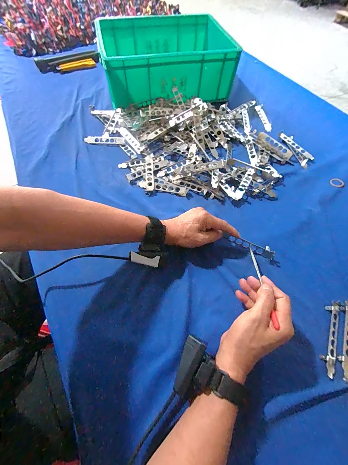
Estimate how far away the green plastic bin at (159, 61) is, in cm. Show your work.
Edge pixels: (99, 57), (242, 51)
Actual size: about 48.1 cm
Apparent size = sqrt((242 - 99)^2 + (57 - 51)^2) = 143 px
Focal length: about 200 px
Depth = focal length * actual size / apparent size = 200 * 48.1 / 143 = 67.3 cm
